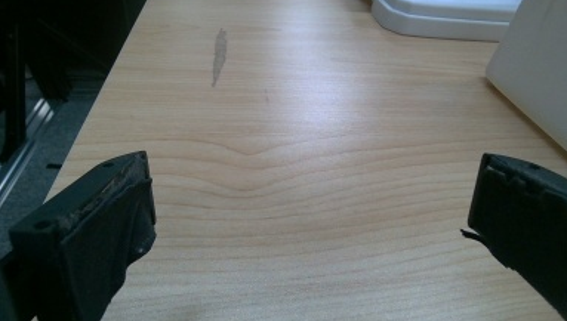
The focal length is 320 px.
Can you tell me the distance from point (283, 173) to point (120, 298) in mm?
86

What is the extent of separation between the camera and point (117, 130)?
0.171 m

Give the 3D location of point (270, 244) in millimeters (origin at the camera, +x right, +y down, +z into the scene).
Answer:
(-6, 35, 133)

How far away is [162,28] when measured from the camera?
0.852ft

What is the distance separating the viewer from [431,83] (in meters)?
0.236

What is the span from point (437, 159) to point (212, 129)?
12.6 cm

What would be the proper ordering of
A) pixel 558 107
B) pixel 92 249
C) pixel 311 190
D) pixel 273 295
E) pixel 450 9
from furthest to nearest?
pixel 450 9 → pixel 558 107 → pixel 311 190 → pixel 273 295 → pixel 92 249

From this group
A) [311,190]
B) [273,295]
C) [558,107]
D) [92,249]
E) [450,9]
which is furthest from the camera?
[450,9]

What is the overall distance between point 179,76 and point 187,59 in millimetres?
22

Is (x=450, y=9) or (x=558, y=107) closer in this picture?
(x=558, y=107)

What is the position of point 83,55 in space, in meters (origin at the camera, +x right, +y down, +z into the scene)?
(-0.740, -0.389, 1.167)

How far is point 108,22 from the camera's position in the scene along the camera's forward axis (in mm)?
1166

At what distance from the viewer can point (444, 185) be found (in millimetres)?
165

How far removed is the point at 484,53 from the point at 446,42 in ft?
0.109

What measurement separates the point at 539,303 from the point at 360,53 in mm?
199

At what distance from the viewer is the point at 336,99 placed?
0.692ft

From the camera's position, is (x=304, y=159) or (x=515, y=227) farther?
(x=304, y=159)

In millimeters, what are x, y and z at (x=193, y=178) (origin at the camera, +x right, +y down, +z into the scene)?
(-43, 8, 153)

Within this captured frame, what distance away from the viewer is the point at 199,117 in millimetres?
185

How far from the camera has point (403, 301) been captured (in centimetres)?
12.1

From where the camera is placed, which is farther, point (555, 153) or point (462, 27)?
point (462, 27)

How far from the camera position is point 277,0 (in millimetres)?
327

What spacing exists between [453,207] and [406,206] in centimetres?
2.4
